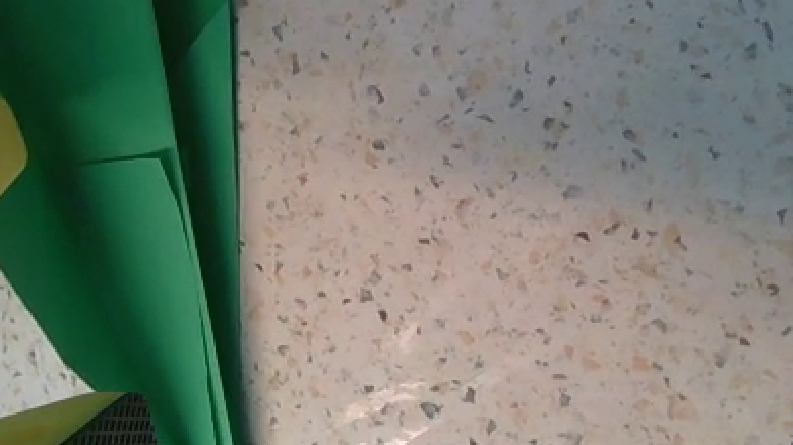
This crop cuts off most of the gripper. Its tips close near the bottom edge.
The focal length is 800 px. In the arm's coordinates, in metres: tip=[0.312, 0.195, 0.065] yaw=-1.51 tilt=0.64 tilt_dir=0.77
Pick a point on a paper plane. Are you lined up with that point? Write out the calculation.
Paper plane: pixel (35, 51)
Going straight down, the gripper lands at: (610, 332)
Offset right in the picture: about -0.127 m
Offset up in the picture: about 0.058 m
Picture right, in the arm's axes = (cos(yaw), sin(yaw)) = (cos(-1.51), sin(-1.51)) = (0.061, -0.998)
Picture up, in the arm's axes = (-sin(yaw), cos(yaw)) = (0.998, 0.061)
Move = offset right * picture right + offset up * picture up = -0.127 * (0.061, -0.998) + 0.058 * (0.998, 0.061) = (0.050, 0.130) m
Goal = tip + move = (0.312, 0.195) + (0.050, 0.130) = (0.362, 0.325) m
Distance to move = sqrt(0.050^2 + 0.130^2) = 0.139 m
Lined up (within 0.02 m)? 0.139 >= 0.02, so no
